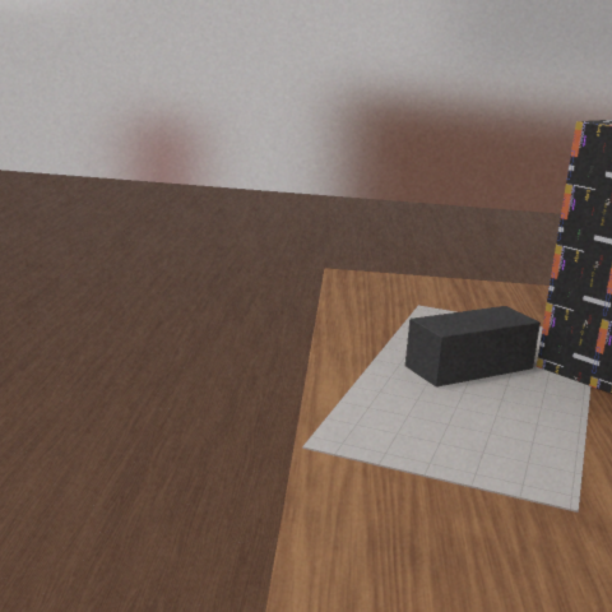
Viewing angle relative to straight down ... 71 degrees
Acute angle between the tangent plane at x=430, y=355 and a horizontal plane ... 90 degrees
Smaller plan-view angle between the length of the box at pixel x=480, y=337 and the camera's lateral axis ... 27 degrees
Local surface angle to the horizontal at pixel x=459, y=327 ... 1 degree
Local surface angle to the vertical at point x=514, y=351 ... 0 degrees
